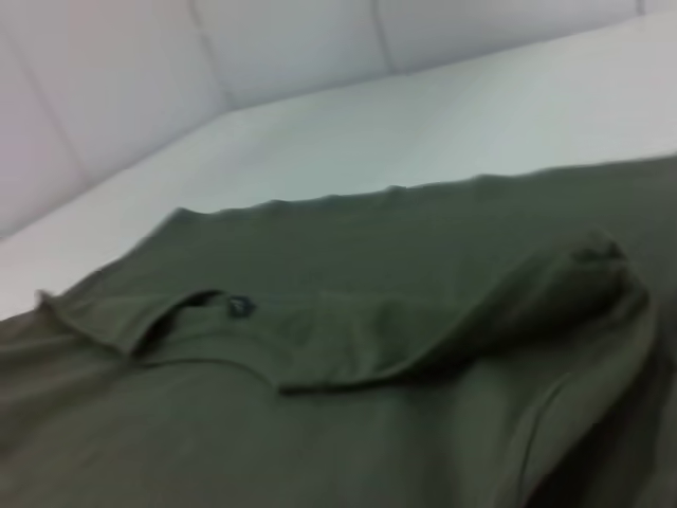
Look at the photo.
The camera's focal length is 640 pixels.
measured depth of the spot at (409, 471):
27.9 cm
the spot at (563, 219) camera range:
44.2 cm
the spot at (69, 61)–the spot at (111, 459) distance:
88.2 cm
the spot at (442, 200) vs the spot at (69, 61) nearer:
The spot at (442, 200)
measured depth of the spot at (146, 416):
37.6 cm
